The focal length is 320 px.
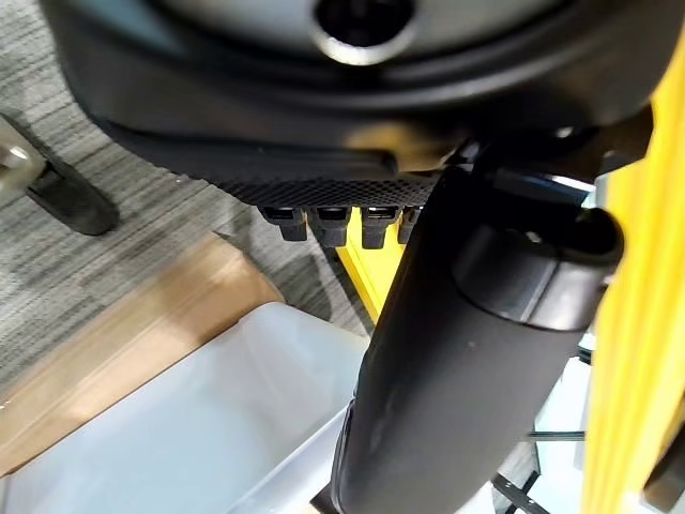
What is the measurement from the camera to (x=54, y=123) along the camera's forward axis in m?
0.429

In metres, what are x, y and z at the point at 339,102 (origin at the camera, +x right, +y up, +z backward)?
(-0.003, 0.025, -0.047)

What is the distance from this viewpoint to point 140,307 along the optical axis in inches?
18.22

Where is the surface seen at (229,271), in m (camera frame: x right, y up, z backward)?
(-0.183, 0.001, -0.452)

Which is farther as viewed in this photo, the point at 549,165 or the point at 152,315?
the point at 152,315

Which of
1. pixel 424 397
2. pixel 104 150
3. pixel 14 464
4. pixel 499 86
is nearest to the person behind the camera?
pixel 499 86

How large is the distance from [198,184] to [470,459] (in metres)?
0.580

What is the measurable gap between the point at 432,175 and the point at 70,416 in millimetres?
535

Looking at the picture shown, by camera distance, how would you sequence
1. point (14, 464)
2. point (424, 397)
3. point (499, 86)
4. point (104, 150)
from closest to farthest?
1. point (499, 86)
2. point (424, 397)
3. point (14, 464)
4. point (104, 150)

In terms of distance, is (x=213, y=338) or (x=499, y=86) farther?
(x=213, y=338)

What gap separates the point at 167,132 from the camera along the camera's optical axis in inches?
2.13

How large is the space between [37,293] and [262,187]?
23.33 inches

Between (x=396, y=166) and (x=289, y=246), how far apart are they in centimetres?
60.6

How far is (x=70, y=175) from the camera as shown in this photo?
1.420ft

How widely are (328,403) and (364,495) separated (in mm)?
173

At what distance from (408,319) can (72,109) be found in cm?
59.8

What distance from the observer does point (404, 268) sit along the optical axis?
68 millimetres

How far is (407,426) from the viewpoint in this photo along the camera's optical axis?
0.235 ft

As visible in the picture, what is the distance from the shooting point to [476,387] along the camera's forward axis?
2.54 inches

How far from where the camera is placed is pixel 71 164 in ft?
1.489

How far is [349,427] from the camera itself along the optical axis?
8.9 cm

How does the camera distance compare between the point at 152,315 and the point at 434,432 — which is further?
the point at 152,315

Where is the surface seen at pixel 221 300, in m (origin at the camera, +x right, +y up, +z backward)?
(-0.194, -0.039, -0.450)
